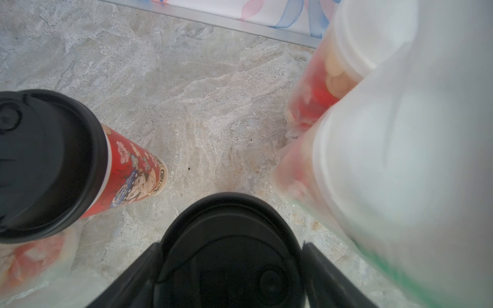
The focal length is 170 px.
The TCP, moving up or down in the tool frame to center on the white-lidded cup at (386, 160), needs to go 53 millimetres up.
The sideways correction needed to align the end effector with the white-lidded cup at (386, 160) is 64 millimetres right.
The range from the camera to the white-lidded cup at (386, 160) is 74 millimetres.
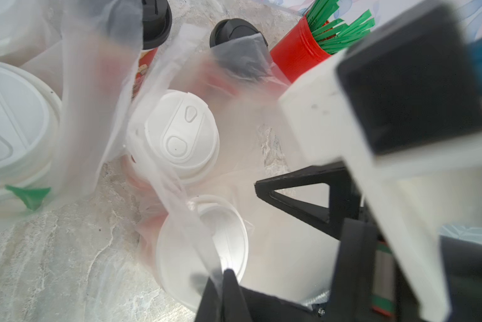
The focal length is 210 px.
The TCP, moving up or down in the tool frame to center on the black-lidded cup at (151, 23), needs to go 103 millimetres up.
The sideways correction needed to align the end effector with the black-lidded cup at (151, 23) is 72 millimetres left.
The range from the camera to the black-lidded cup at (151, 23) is 205 millimetres.
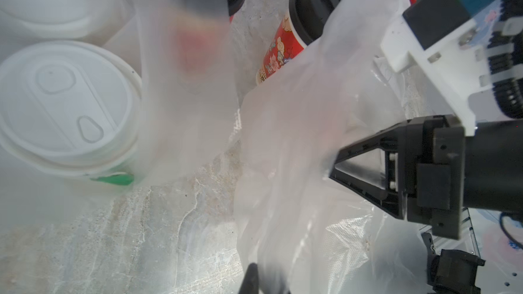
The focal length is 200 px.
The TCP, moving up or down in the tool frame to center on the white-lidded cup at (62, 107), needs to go 59 millimetres up.
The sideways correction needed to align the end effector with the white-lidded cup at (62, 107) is 128 millimetres left.
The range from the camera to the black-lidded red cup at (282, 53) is 268 millimetres.
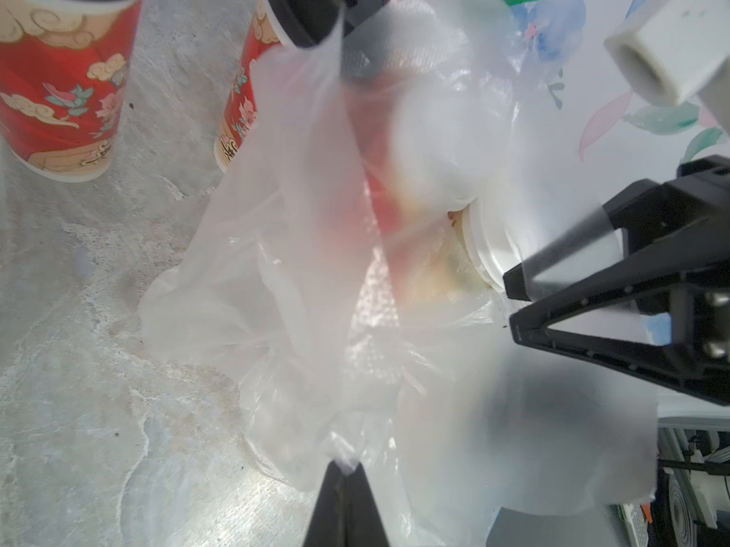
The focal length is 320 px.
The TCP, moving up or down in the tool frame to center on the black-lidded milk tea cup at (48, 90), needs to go 100 millimetres up.
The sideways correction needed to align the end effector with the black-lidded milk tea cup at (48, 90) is 147 millimetres left.
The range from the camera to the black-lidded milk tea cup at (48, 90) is 155 millimetres.
